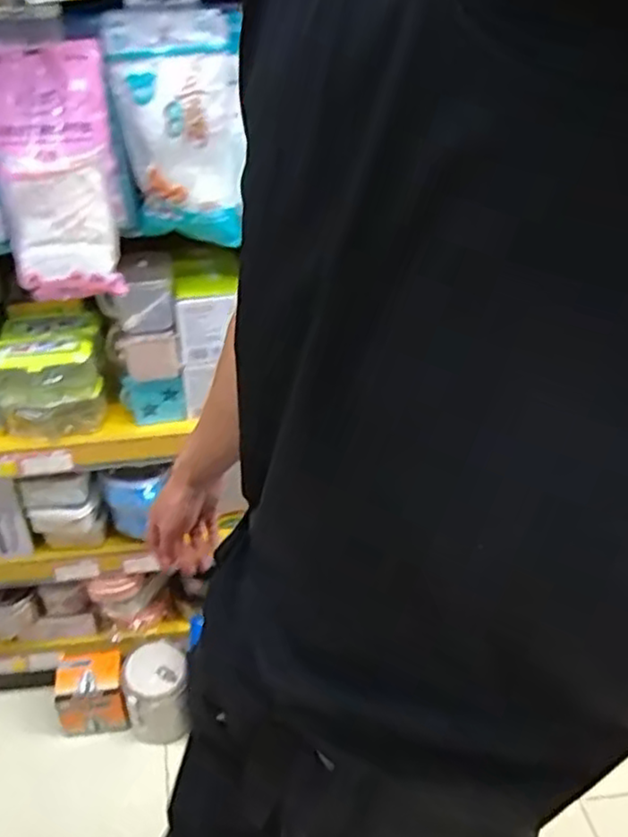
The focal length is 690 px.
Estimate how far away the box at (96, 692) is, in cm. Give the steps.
Edge pixels: (90, 652), (90, 734)
True span: about 17.4 cm
Span in the image = 734 - 652 = 82 px
Distance from the camera = focal length * true span / span in the image = 690 * 17.4 / 82 = 146.4 cm
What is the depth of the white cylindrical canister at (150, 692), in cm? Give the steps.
Edge pixels: (153, 641), (156, 745)
True span: about 21.4 cm
Span in the image = sqrt((156 - 153)^2 + (745 - 641)^2) = 104 px
Distance from the camera = focal length * true span / span in the image = 690 * 21.4 / 104 = 142.0 cm
